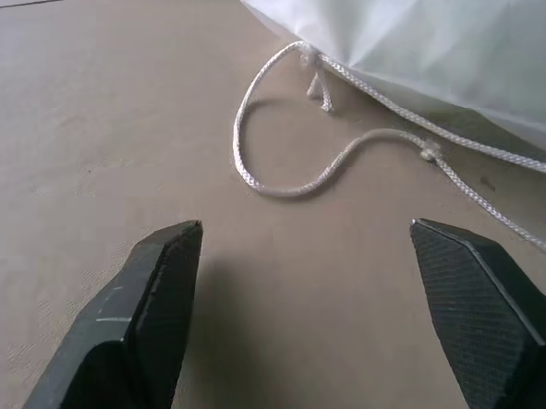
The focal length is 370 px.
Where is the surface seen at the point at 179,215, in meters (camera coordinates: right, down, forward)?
(-0.030, 0.004, 0.119)

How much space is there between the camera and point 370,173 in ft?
0.488

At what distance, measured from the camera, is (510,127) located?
13.4cm

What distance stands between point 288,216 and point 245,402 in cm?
6.1

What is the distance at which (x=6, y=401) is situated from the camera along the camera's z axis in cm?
7.9

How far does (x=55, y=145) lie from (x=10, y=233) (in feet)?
0.134

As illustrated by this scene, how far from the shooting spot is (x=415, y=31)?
13.7 centimetres

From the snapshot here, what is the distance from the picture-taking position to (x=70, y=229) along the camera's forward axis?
10.9 cm

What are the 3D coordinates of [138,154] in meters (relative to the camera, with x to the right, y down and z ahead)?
(-0.050, -0.018, 0.135)

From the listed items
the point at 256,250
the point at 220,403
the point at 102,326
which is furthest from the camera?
the point at 256,250

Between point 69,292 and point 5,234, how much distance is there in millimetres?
28

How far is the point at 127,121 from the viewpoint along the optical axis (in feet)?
0.480

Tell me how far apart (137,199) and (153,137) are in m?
0.033

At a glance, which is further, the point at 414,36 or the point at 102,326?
the point at 414,36

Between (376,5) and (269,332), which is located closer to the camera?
(269,332)

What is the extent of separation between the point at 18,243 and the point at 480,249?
0.389ft

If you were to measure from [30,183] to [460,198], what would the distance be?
158mm

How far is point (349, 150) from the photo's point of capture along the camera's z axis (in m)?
0.155

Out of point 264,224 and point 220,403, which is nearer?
point 220,403

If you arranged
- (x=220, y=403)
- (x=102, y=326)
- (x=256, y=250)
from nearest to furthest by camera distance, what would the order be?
(x=102, y=326) → (x=220, y=403) → (x=256, y=250)

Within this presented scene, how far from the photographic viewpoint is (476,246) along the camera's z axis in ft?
0.244

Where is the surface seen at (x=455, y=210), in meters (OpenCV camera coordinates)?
(0.072, 0.003, 0.143)

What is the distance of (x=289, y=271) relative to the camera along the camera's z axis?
11.0cm
